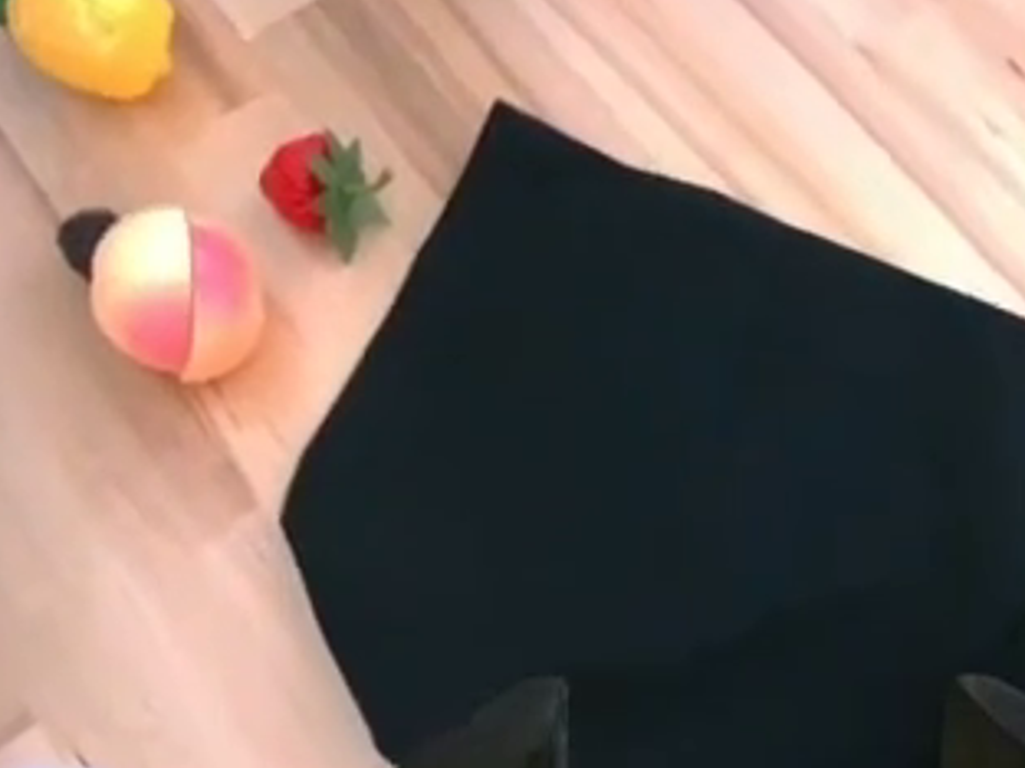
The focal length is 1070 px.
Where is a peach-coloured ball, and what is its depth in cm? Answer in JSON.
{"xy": [175, 293], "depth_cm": 32.5}
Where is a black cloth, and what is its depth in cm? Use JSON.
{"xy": [878, 661], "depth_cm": 33.6}
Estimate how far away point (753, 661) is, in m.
0.34
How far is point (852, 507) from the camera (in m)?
0.35
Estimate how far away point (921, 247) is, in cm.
38.7
